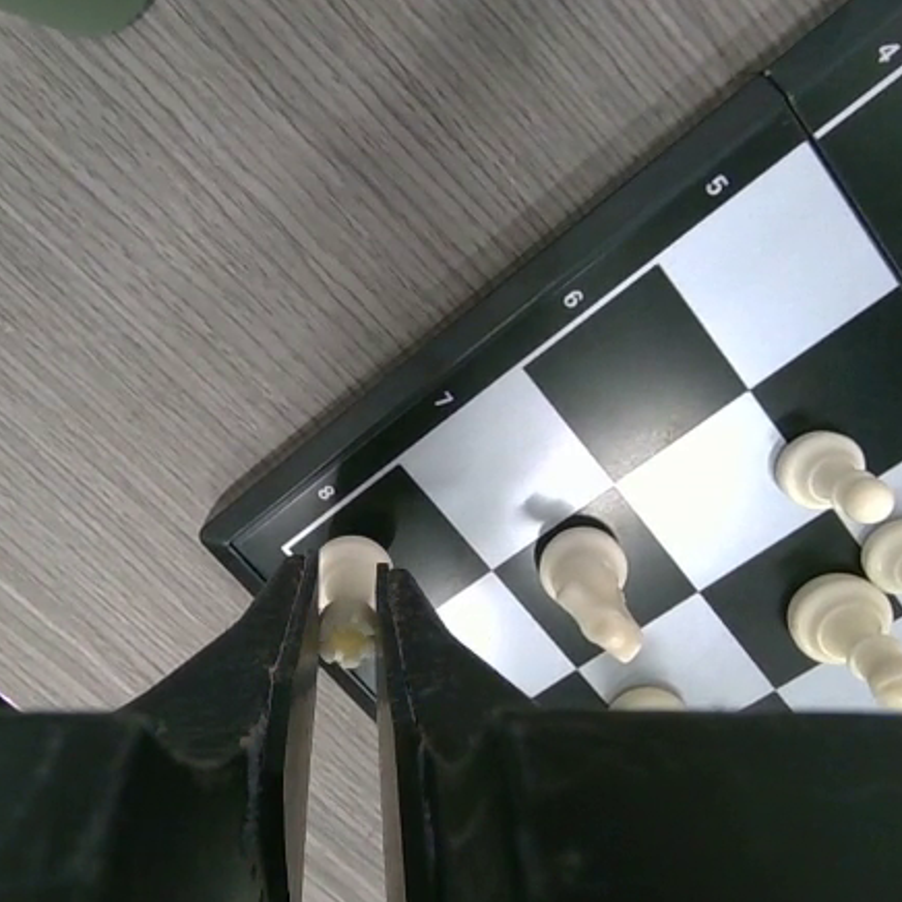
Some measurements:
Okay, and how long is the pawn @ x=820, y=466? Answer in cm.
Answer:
2.2 cm
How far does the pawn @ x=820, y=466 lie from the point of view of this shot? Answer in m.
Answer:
0.153 m
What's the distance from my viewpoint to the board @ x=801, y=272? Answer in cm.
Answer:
14.8 cm
